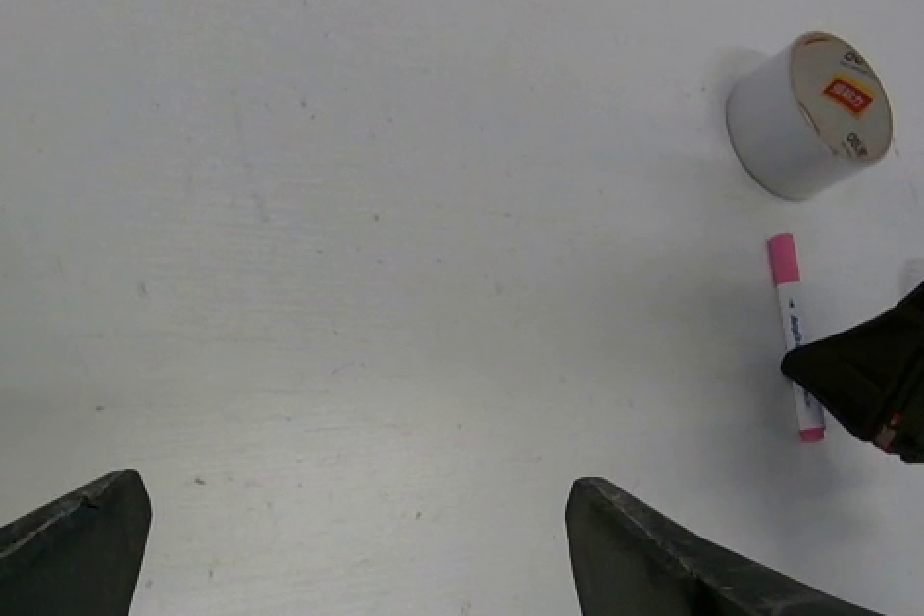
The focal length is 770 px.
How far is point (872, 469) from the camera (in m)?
0.445
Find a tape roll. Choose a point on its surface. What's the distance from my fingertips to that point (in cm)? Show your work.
Where the fingertips would meet: at (353, 492), depth ≈ 14.9 cm
Tape roll: at (830, 83), depth ≈ 47.1 cm
Ahead = object depth − fingertip depth = 47.1 − 14.9 = 32.2 cm
Right of the fingertips ≈ 28.3 cm
Down from the fingertips ≈ -21.6 cm
Total distance = √(ahead² + right² + down²) = √(32.2² + 28.3² + (-21.6)²) = 48.0 cm
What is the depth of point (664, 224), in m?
0.425
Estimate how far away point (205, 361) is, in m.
0.315
